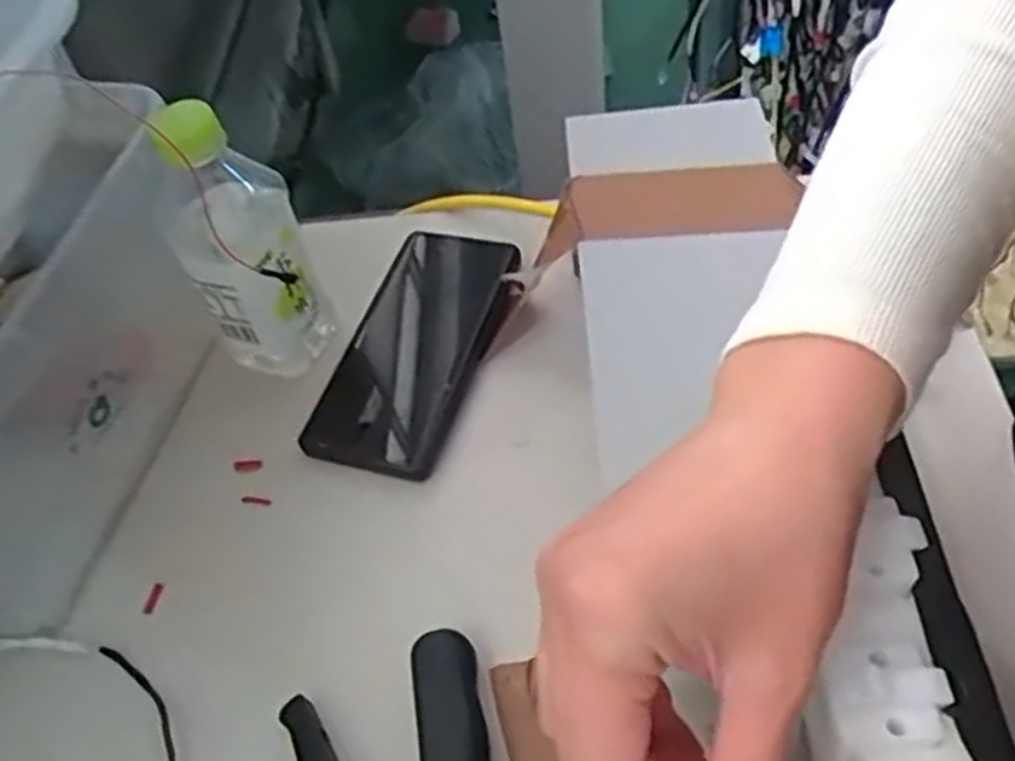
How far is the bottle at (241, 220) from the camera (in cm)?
47.0
